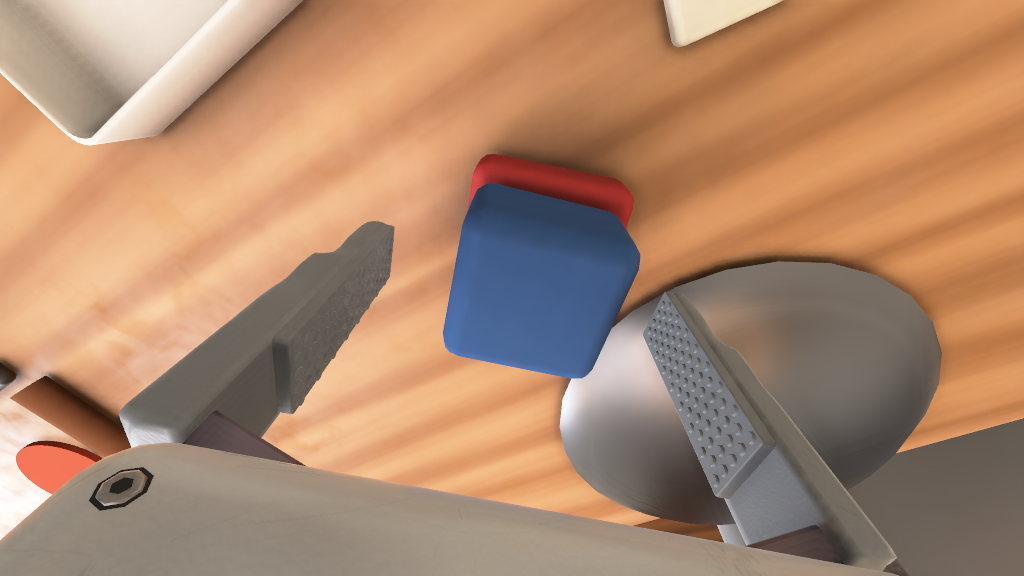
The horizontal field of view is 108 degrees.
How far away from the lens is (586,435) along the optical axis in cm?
27.3

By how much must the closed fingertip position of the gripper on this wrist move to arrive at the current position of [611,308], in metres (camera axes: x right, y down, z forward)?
(0.033, 0.010, 0.001)

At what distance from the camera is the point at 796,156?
0.20 m

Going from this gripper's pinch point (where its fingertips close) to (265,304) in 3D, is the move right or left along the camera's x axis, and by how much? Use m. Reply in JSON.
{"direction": "left", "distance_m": 0.060}

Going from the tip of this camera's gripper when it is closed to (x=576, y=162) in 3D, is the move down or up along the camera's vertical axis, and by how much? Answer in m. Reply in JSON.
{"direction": "up", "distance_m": 0.066}

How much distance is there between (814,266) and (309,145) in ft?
0.95

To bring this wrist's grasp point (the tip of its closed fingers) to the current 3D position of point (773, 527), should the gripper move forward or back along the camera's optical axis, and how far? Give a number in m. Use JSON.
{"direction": "back", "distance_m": 0.065}

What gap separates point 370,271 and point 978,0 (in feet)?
0.91

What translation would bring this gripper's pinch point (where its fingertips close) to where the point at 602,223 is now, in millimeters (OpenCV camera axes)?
(31, -25, 5)

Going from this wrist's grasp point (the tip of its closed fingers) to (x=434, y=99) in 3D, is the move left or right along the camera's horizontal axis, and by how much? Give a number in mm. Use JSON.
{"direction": "left", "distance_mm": 45}

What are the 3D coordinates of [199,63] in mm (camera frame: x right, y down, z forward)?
(-136, -97, 163)

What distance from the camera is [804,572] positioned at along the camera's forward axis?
0.154 ft

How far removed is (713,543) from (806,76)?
219 mm

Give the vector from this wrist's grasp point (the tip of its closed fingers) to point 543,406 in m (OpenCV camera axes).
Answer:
(0.019, 0.093, 0.144)

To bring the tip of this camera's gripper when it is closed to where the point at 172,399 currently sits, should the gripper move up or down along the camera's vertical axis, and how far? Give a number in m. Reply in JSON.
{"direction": "down", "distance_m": 0.019}

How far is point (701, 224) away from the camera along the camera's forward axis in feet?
0.71

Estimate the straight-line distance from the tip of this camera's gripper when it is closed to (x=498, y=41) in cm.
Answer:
11.9

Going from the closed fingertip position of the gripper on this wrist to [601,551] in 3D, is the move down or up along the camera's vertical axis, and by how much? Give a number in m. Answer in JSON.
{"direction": "down", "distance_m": 0.031}

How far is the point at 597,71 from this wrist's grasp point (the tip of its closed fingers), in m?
0.11

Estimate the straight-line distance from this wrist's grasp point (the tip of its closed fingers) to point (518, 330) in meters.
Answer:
0.02
